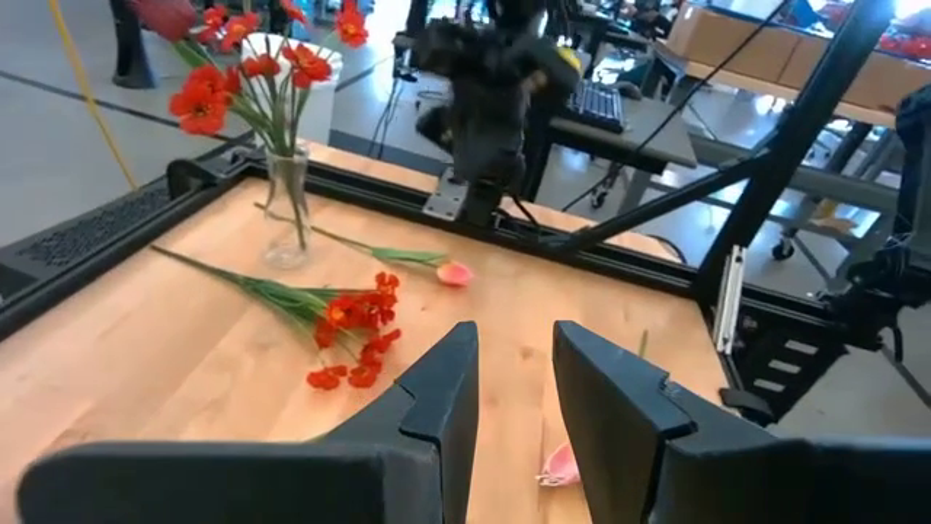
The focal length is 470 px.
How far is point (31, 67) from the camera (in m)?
3.04
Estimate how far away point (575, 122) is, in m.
1.16
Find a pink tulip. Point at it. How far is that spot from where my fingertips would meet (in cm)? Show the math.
Where the fingertips would meet: at (513, 349), depth ≈ 11.0 cm
Pink tulip: at (454, 274), depth ≈ 61.5 cm
Ahead = object depth − fingertip depth = 61.5 − 11.0 = 50.5 cm
Right of the fingertips ≈ -2.9 cm
Down from the fingertips ≈ -0.9 cm
Total distance = √(ahead² + right² + down²) = √(50.5² + (-2.9)² + (-0.9)²) = 50.6 cm
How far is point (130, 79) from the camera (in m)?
3.18
